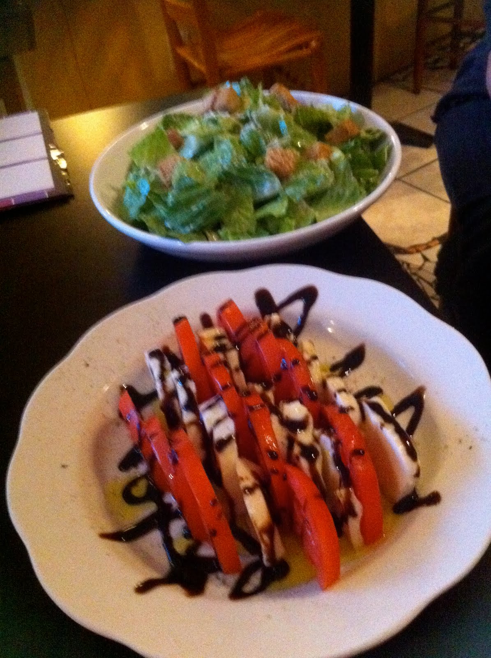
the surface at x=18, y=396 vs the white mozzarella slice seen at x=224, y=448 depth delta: 8 cm
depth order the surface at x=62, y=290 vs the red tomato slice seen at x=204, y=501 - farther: the surface at x=62, y=290
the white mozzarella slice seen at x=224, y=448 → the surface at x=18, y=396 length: 15 cm
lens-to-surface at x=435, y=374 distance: 42 cm
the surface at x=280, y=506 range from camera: 38 cm
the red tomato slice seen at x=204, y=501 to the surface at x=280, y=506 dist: 4 cm
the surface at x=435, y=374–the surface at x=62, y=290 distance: 26 cm
